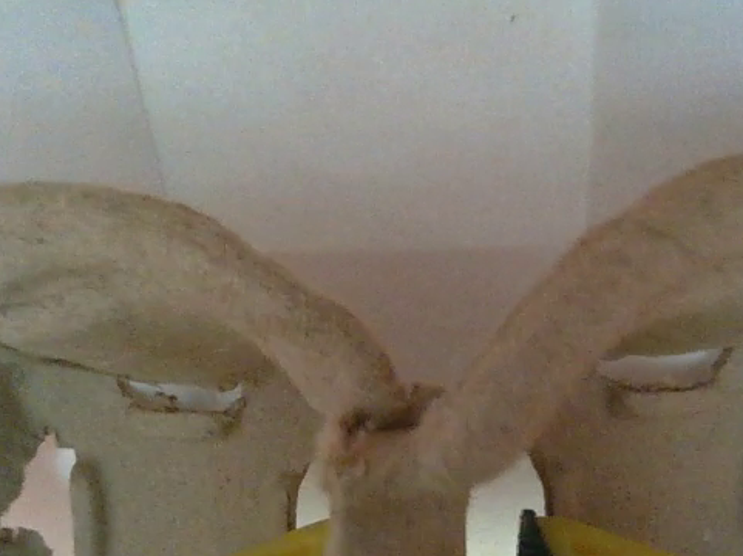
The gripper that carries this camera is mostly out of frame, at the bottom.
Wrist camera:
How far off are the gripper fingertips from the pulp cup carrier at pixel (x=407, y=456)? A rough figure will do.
4cm, roughly.
